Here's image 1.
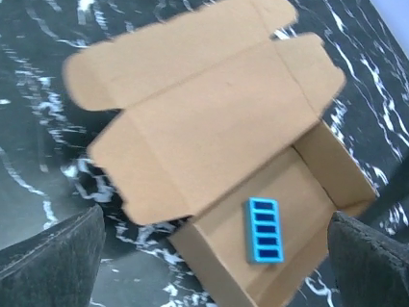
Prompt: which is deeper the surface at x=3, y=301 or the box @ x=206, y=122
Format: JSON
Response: {"value": "box @ x=206, y=122"}

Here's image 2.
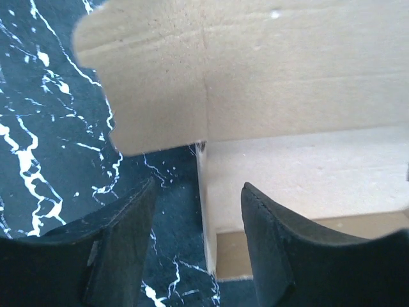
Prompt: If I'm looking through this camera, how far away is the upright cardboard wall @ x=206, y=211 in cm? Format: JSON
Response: {"value_cm": 21.0}

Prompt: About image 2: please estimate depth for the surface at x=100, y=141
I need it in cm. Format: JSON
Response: {"value_cm": 18.8}

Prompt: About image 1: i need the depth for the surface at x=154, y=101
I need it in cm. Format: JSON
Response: {"value_cm": 28.4}

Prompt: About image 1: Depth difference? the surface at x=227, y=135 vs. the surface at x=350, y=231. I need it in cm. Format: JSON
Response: {"value_cm": 18.5}

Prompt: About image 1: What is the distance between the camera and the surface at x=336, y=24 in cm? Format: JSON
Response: {"value_cm": 53.7}

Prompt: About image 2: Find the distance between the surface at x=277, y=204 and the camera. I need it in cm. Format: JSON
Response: {"value_cm": 10.5}

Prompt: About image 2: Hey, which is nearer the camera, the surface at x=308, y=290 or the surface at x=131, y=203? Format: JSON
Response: {"value": "surface at x=308, y=290"}

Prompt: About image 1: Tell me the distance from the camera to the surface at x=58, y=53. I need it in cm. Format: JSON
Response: {"value_cm": 33.3}

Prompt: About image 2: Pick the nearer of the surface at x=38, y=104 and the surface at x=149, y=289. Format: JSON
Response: {"value": "surface at x=38, y=104"}

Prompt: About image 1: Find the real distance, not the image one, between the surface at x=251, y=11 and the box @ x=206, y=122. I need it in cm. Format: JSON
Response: {"value_cm": 13.1}

